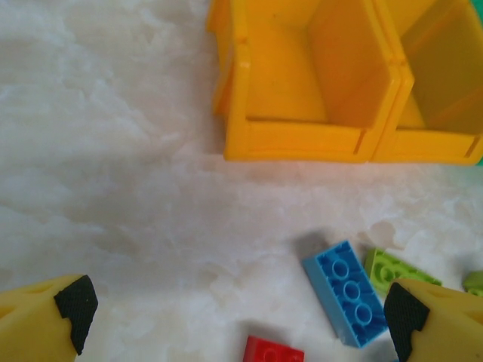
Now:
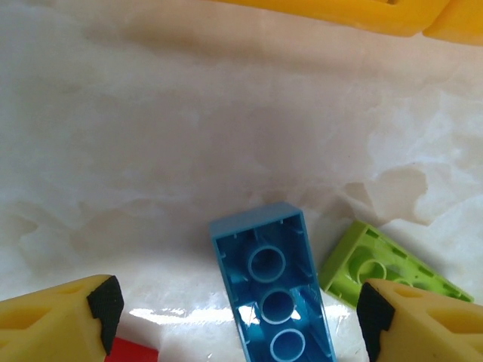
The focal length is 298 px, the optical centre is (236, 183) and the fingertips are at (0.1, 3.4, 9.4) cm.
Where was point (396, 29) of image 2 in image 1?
[359, 162]
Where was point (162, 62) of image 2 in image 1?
[262, 188]
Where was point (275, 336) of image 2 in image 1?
[356, 307]
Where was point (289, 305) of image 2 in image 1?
[356, 290]
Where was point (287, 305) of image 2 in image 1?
[356, 290]
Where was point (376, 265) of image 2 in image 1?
[388, 271]
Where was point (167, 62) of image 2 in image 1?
[264, 188]
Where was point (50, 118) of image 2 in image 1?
[219, 220]
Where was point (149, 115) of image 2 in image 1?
[262, 212]
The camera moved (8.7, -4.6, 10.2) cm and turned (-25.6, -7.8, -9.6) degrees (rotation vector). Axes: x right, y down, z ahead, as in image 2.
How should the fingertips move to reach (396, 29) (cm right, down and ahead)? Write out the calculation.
In image 1: (359, 162)
Lens distortion: small
Corrected for the turn = (359, 162) rotated by (25.6, 7.8, 9.6) degrees = (446, 38)
Shift in x = 446 − 396 = 50 px
Pixels from centre = 446 − 236 = 210 px
Depth = (focal length × move right − pixels from centre × move ahead) / shift = (298 × 8.7 − 210 × 10.2) / 50 = (2592.6 − 2142) / 50 = 450.6 / 50 = 9.0 cm
Right of the camera = (x − centre x) × depth / focal length = (396 − 236) × 9.0 / 298 = 4.8 cm
Down from the camera = (y − centre y) × depth / focal length = (29 − 183) × 9.0 / 298 = -4.7 cm
Offset = (right, down, depth) − fingertips = (4.8, -4.7, 9.0) − (0.1, 3.4, 9.4) = (4.7, -8.1, -0.4) cm
Between the fingers? no
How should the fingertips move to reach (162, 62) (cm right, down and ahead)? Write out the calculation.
In image 1: (262, 188)
Lens distortion: small
Corrected for the turn = (262, 188) rotated by (25.6, 7.8, 9.6) degrees = (320, 54)
Shift in x = 320 − 162 = 158 px
Pixels from centre = 320 − 236 = 84 px
Depth = (focal length × move right − pixels from centre × move ahead) / shift = (298 × 8.7 − 84 × 10.2) / 158 = (2592.6 − 856.8) / 158 = 1735.8 / 158 = 11.0 cm
Right of the camera = (x − centre x) × depth / focal length = (162 − 236) × 11.0 / 298 = -2.7 cm
Down from the camera = (y − centre y) × depth / focal length = (62 − 183) × 11.0 / 298 = -4.5 cm
Offset = (right, down, depth) − fingertips = (-2.7, -4.5, 11.0) − (0.1, 3.4, 9.4) = (-2.8, -7.9, 1.6) cm
Between the fingers? no
